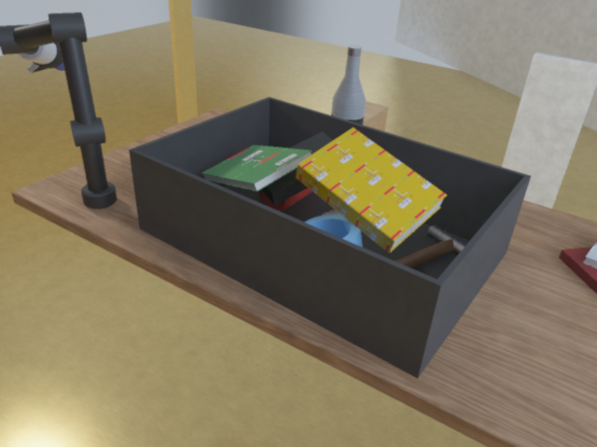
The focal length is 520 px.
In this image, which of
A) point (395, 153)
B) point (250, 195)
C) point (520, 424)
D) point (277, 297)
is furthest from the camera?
point (250, 195)

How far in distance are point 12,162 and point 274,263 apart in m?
2.820

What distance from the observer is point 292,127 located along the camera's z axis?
1204 millimetres

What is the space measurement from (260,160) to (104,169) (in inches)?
13.00

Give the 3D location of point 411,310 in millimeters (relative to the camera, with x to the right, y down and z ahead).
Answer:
(151, 116, 700)

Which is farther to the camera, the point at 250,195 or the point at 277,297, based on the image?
the point at 250,195

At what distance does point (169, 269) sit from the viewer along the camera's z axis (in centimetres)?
92.9

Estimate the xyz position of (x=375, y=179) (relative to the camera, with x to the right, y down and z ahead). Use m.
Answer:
(0.127, -0.073, 0.868)

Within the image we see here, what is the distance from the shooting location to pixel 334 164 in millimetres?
878

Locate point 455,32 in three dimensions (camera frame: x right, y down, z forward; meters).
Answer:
(1.556, -1.898, 5.189)

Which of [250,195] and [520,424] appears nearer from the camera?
[520,424]

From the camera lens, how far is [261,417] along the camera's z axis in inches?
66.17

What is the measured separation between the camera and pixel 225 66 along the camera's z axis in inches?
194.19

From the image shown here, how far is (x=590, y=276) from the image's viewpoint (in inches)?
36.99

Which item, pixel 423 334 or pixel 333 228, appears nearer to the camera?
pixel 423 334

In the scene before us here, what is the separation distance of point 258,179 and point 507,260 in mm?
501

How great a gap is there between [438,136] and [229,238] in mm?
3147

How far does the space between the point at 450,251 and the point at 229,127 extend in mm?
526

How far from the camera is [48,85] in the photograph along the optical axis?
13.945ft

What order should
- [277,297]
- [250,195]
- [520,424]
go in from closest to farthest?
[520,424] → [277,297] → [250,195]

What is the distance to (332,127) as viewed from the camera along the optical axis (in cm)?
113.7

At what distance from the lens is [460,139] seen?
12.200 feet

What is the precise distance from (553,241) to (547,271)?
0.116 metres
